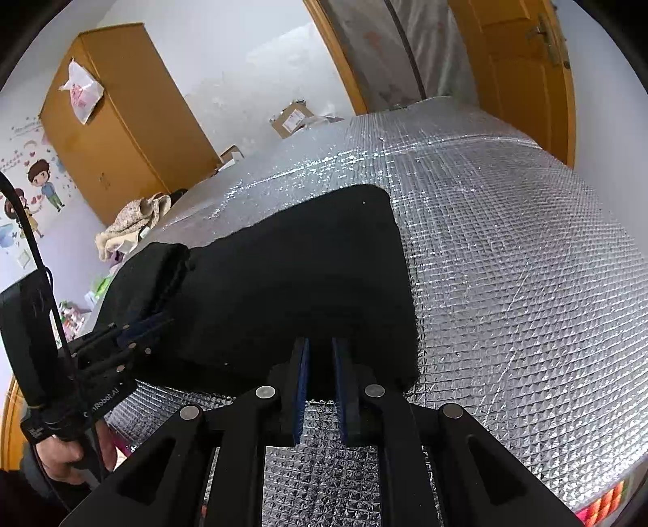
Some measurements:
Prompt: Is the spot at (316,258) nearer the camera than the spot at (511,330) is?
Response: No

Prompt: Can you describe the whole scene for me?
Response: A gripper with black jaws is over a surface covered in shiny, quilted silver material, with a dark folded cloth lying on it. Another black device is held by a person's hand at the lower left. Behind are a brown cabinet, an open wooden door and a pale wall with cartoon children on it.

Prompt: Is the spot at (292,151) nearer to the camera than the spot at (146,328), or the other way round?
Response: The nearer one is the spot at (146,328).

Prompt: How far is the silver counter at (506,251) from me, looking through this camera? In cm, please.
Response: Estimated at 13.8 cm.

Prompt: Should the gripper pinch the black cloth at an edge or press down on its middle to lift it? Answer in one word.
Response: Edge

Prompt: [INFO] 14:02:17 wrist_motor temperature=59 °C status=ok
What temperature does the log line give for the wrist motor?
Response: The wrist motor temperature is 59 °C.

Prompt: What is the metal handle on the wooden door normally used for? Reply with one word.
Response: Opening

